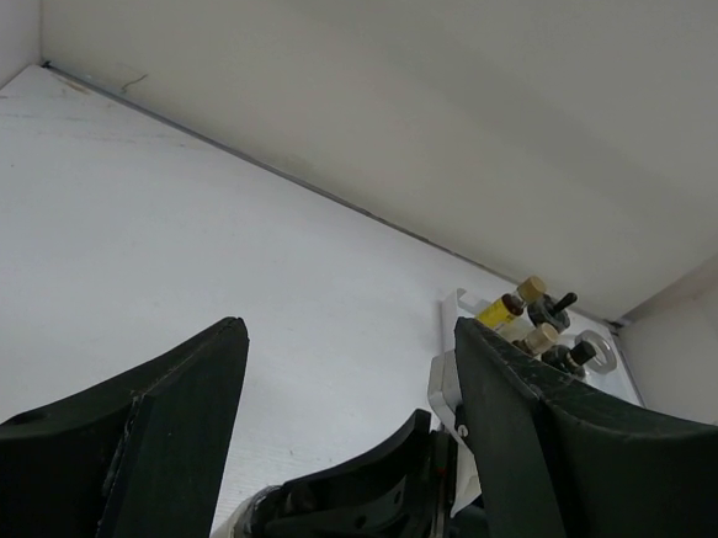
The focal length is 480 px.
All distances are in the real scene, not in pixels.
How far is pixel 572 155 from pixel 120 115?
66.2 cm

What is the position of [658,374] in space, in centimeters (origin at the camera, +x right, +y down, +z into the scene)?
(60.9, 21.6, 95.7)

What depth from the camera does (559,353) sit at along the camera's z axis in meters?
0.626

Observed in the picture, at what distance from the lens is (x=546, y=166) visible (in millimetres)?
761

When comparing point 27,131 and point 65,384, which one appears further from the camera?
point 27,131

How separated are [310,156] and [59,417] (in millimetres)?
710

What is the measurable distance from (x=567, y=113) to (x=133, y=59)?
609mm

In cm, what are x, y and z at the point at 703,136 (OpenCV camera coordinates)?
(52.5, -20.2, 71.6)

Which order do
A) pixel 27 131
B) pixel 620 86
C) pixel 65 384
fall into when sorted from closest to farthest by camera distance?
1. pixel 65 384
2. pixel 27 131
3. pixel 620 86

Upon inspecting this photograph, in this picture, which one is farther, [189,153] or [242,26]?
[189,153]

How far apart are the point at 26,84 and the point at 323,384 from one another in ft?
1.710

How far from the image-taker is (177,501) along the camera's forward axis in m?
0.094

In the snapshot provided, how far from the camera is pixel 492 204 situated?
2.684 feet

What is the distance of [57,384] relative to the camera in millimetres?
410

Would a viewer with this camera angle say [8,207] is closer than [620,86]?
Yes

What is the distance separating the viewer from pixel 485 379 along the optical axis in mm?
108

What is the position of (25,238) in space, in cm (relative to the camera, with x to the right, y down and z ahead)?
(-32.8, -3.0, 47.6)

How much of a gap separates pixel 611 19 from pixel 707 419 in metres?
0.708

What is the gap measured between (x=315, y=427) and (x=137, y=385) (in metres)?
0.444

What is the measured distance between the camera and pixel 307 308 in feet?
1.998

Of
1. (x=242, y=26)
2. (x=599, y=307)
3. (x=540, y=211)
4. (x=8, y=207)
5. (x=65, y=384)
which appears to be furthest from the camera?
(x=599, y=307)

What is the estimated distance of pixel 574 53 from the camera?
0.631 meters

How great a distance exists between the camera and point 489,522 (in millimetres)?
107
